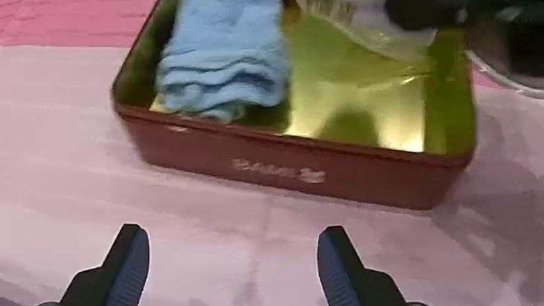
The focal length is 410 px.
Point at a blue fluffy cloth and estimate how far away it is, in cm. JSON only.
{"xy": [225, 55], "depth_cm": 21.8}
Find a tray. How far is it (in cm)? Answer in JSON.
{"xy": [363, 127], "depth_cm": 22.4}
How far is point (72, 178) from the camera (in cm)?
22.6
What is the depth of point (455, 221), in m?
0.190
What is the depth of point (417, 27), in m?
0.125
